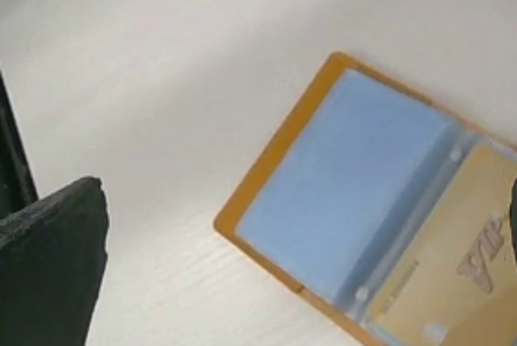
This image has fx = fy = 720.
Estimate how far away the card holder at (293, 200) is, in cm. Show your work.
Actual size ≈ 10.1 cm
Edges: (359, 341), (483, 131)
Size in the image = √((483 - 359)² + (341 - 131)²) = 244 px
Distance from the camera = focal length · actual size / size in the image = 720 · 10.1 / 244 = 29.8 cm
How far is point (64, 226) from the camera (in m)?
0.121
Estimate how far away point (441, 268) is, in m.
0.287
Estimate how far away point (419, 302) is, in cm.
28.4
